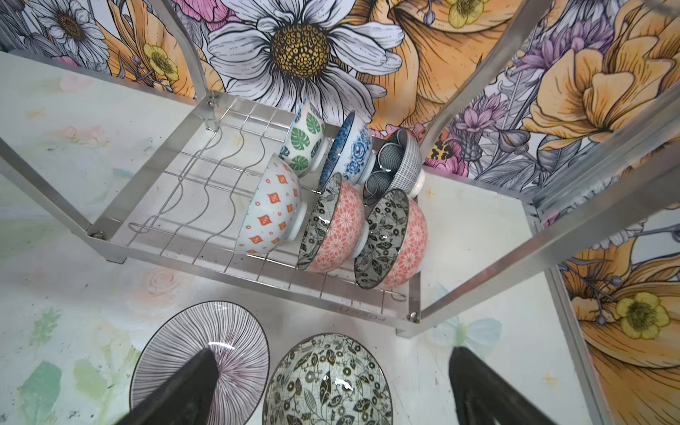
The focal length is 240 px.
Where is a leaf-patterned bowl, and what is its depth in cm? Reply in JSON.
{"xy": [327, 385], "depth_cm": 25.9}
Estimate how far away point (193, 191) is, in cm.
37.4
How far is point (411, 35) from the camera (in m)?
0.36
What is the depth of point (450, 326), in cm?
33.1
